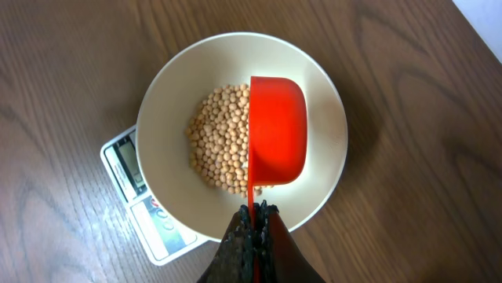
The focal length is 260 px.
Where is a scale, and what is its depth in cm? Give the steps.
Pixel: (168, 239)
Edge pixels: (110, 141), (181, 255)
Apparent size = sqrt((181 - 110)**2 + (255 - 141)**2) = 134 px
Physical size ~ 15.1 cm
Distance from the camera = focal length * physical size / apparent size = 260 * 15.1 / 134 = 29.3 cm
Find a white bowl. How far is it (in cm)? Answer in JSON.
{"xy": [232, 56], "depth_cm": 23.0}
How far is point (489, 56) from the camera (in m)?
0.299
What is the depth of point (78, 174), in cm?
30.7
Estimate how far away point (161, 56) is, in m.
0.320
